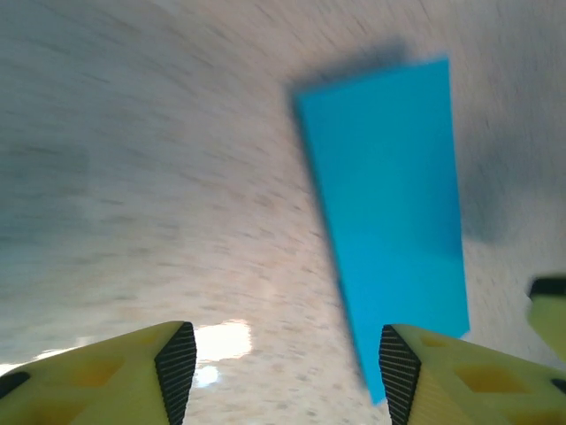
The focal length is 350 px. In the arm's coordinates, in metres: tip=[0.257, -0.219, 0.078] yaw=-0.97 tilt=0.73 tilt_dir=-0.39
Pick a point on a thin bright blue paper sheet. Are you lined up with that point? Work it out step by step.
Thin bright blue paper sheet: pixel (378, 130)
Where the gripper would land if lowered straight down: (194, 279)
Gap right in the image: about 0.102 m
Gap up in the image: about 0.069 m
Image right, in the arm's axes = (cos(yaw), sin(yaw)) = (cos(-0.97), sin(-0.97)) = (0.565, -0.825)
Image up, in the arm's axes = (-sin(yaw), cos(yaw)) = (0.825, 0.565)
Move = gap right * image right + gap up * image up = 0.102 * (0.565, -0.825) + 0.069 * (0.825, 0.565) = (0.115, -0.045) m
Goal = tip + move = (0.257, -0.219) + (0.115, -0.045) = (0.372, -0.264) m
Distance to move = sqrt(0.115^2 + (-0.045)^2) = 0.123 m
Lined up (within 0.02 m)? 0.123 >= 0.02, so no
